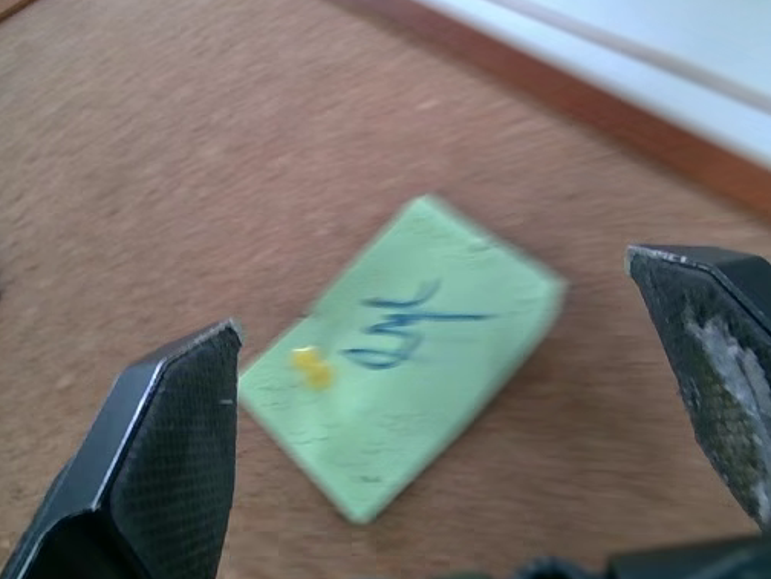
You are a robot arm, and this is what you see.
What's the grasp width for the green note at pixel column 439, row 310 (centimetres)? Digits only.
5.4
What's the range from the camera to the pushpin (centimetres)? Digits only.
16.2
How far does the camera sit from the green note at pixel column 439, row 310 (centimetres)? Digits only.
16.4
